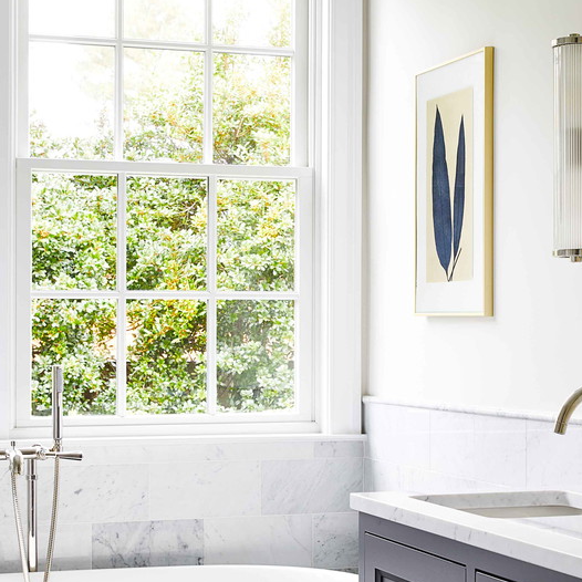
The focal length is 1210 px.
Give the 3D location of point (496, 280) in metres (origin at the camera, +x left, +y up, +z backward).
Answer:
(-0.53, 0.03, -3.17)

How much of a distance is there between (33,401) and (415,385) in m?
1.23

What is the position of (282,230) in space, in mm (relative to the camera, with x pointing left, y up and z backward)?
(29, 201, -4076)

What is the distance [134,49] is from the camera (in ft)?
12.8

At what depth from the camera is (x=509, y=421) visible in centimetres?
302

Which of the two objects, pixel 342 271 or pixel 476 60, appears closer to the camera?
pixel 476 60

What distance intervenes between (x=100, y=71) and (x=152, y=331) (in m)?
0.85

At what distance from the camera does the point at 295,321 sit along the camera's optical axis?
4057 mm

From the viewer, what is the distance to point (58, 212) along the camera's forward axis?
393 centimetres

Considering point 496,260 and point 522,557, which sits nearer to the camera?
point 522,557

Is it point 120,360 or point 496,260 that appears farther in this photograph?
point 120,360

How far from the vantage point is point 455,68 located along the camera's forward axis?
3371mm

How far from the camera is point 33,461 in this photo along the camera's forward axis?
349 centimetres

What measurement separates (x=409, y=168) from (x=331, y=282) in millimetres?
495

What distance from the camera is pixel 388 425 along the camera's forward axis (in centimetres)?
376

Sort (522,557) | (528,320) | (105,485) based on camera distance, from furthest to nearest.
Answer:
(105,485), (528,320), (522,557)

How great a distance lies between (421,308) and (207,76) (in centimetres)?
108

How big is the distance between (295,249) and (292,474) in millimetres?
752

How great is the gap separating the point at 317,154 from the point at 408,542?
2.09 metres

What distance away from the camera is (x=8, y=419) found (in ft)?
12.1

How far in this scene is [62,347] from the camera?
3898 millimetres

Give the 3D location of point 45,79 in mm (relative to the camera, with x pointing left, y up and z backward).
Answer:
(776, 669, -3840)

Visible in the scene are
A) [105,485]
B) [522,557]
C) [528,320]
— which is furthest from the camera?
[105,485]
